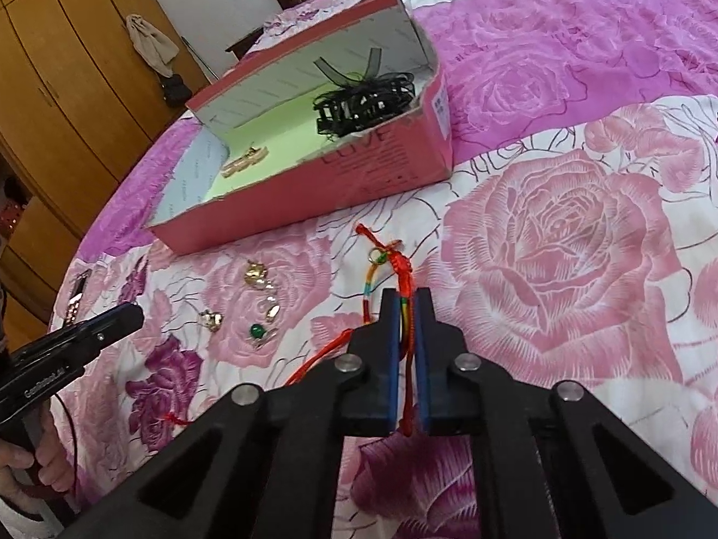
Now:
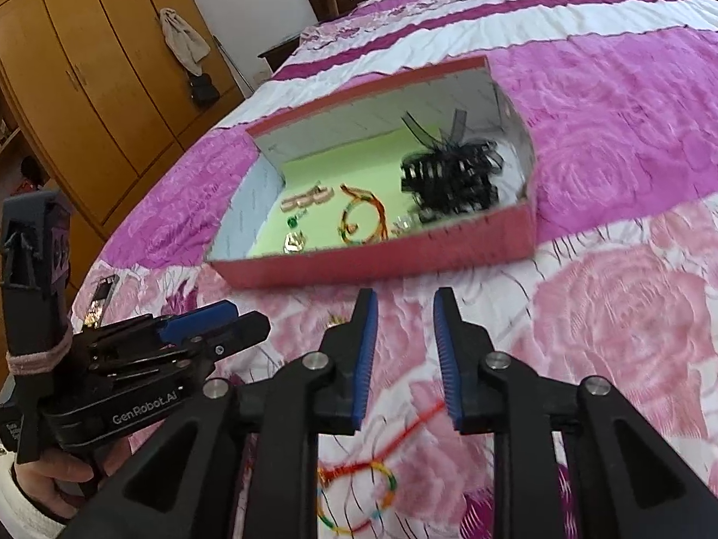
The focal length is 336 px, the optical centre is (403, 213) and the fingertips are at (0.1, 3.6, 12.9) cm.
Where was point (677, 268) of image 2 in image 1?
[619, 171]
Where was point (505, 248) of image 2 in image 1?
[412, 169]
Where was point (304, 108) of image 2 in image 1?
[235, 74]
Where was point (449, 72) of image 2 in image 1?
[364, 15]
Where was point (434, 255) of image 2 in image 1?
[338, 185]
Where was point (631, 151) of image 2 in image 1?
[562, 64]
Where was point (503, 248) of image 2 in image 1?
[411, 170]
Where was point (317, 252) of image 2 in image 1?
[227, 194]
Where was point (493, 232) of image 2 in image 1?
[392, 150]
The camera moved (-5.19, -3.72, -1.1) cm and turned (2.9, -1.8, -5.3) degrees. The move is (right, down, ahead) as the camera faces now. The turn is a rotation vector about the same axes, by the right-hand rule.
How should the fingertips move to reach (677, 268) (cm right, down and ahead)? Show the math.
In image 1: (619, 171)
Lens distortion: too large to triangulate
Depth by eye ≈ 15.2 cm
Right of the camera ≈ 16.8 cm
Down from the camera ≈ 3.4 cm
Offset = (right, down, depth) - fingertips = (16.8, 3.4, 15.2) - (0.1, 3.6, 12.9) = (16.7, -0.2, 2.3) cm
If I closed now, would that point be between the fingertips? no
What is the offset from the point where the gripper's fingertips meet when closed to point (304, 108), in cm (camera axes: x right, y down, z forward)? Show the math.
In image 1: (235, 74)
Lens distortion: too large to triangulate
Depth by eye ≈ 31.9 cm
Right of the camera ≈ -10.0 cm
Down from the camera ≈ -10.7 cm
Offset = (right, down, depth) - fingertips = (-10.0, -10.7, 31.9) - (0.1, 3.6, 12.9) = (-10.1, -14.3, 19.0) cm
If I closed now, would that point be between the fingertips? no
